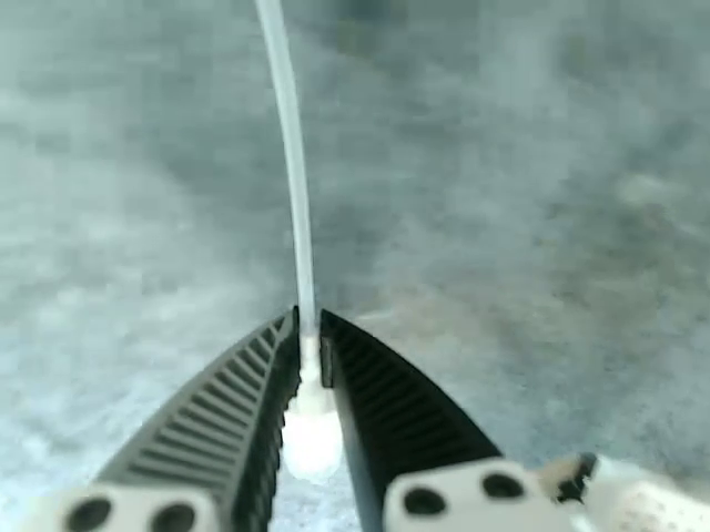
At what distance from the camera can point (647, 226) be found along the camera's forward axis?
12.9cm

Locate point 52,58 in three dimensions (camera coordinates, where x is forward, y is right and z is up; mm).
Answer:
(93, -56, 39)

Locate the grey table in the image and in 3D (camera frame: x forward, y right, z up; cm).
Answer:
[533, 200], at (12.1, 4.3, 1.7)

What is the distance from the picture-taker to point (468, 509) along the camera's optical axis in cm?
7.1

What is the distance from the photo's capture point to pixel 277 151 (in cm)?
10.7

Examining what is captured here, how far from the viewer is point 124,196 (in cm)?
10.9

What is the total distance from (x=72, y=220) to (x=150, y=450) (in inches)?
2.19

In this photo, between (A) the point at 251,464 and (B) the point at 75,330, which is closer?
(A) the point at 251,464

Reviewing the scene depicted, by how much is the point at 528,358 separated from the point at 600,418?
0.044m

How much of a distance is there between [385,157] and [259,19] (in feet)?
0.123

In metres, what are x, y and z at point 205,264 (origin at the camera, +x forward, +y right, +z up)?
(0.121, -0.036, 0.001)

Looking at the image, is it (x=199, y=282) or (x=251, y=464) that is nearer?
(x=251, y=464)

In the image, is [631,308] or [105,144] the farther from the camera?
[631,308]

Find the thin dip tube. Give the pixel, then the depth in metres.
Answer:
[291, 166], 0.110 metres

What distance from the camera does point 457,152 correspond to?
4.43 inches

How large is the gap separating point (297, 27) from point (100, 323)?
86 mm

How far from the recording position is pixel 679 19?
0.331ft

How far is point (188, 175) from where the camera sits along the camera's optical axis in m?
0.108

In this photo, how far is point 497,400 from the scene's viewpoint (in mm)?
160
